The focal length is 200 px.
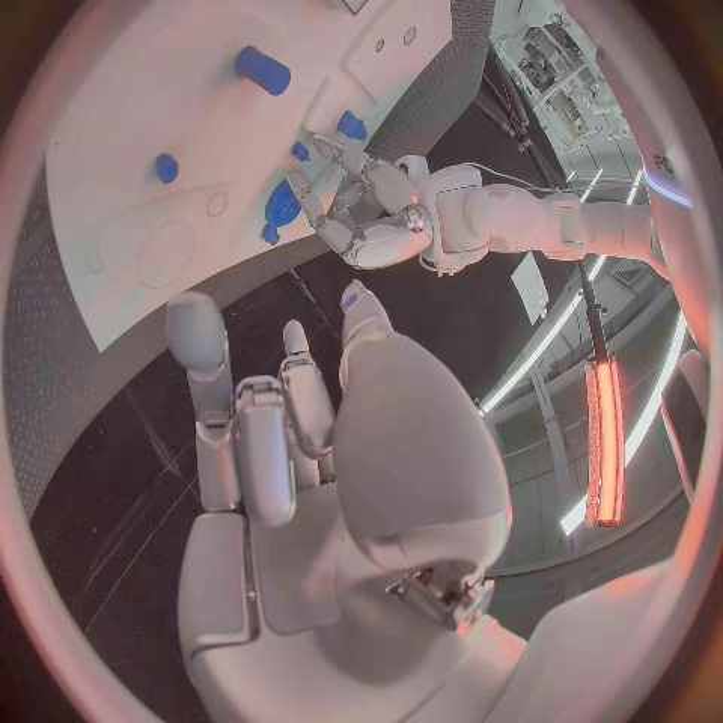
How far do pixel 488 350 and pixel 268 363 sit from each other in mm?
1180

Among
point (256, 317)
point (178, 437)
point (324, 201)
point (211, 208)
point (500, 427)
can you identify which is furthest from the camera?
point (500, 427)

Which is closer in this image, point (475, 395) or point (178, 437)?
point (178, 437)

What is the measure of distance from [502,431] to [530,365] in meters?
0.747

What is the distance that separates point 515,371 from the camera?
6.131 feet

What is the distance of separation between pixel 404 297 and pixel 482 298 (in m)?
0.455

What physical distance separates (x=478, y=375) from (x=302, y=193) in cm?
122.2

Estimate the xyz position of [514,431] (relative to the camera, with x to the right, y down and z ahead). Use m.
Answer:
(2.029, 0.713, 2.041)

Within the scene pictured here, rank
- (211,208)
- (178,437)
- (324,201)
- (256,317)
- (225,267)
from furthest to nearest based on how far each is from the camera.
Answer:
(256,317) > (178,437) > (324,201) > (225,267) > (211,208)

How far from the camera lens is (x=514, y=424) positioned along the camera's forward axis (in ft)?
6.667

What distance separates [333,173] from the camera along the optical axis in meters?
0.280

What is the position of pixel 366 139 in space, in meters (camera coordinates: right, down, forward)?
(0.021, -0.294, 0.260)

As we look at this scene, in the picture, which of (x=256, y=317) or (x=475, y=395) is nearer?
(x=256, y=317)

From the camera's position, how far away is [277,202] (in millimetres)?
213

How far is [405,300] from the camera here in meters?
1.070

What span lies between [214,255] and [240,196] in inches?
2.64

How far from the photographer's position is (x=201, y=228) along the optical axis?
15.3 centimetres

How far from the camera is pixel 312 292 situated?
1.117 metres

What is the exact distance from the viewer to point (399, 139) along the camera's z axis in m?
0.335

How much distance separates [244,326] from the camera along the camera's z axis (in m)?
0.813

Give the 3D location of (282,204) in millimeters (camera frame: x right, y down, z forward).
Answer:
(-90, -159, 219)

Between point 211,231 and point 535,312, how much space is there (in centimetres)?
146.4

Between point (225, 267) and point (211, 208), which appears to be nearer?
point (211, 208)
